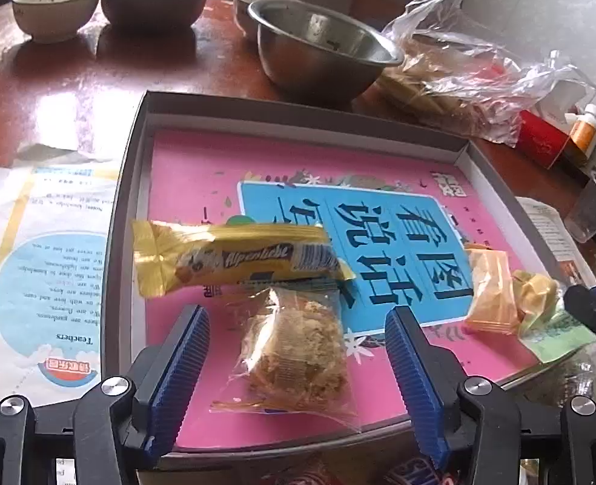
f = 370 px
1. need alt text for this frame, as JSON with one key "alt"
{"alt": "Gripper fingers over a shallow box with a pink printed base holding wrapped snacks, on a reddish-brown table with bowls behind"}
2. how far away is the crumbly golden cake at 292,356 from the camera in this shot
Answer in mm.
Approximately 145 millimeters
3. depth check: the shallow grey cardboard box lid at 303,116 beyond the spot at pixel 452,369? (Y/N)
Y
4. The long shiny yellow candy bar at 236,257: less than 70 millimeters from camera? (Y/N)
N
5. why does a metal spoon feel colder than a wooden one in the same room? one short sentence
Metal conducts heat away from your hand faster than wood does.
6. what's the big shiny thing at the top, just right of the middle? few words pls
a metal bowl
7. What depth would a depth sensor at the camera report for the spot at pixel 26,225, in mm?
Approximately 179 millimeters
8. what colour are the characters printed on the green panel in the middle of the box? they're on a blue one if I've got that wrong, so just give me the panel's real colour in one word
Blue
